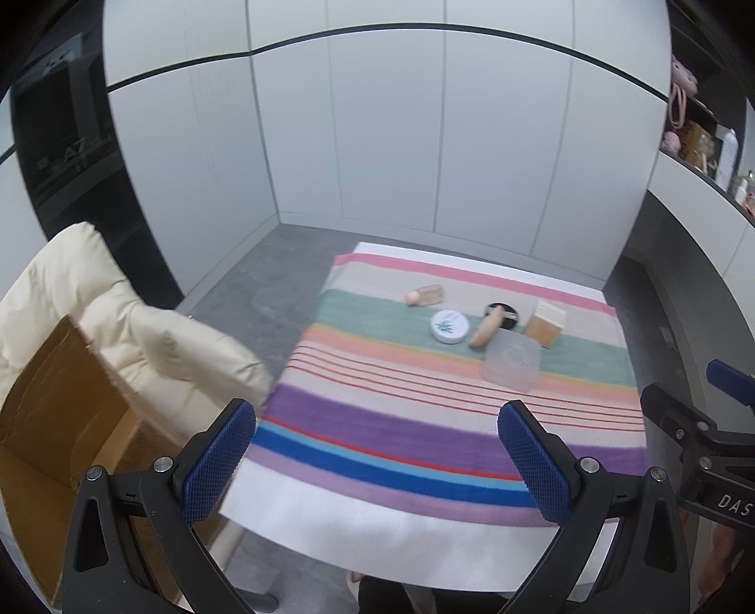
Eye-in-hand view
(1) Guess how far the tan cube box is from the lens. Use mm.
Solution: around 365 mm
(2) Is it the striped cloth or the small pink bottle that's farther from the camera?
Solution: the small pink bottle
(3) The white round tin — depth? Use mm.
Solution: around 406 mm
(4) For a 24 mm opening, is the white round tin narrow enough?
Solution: nope
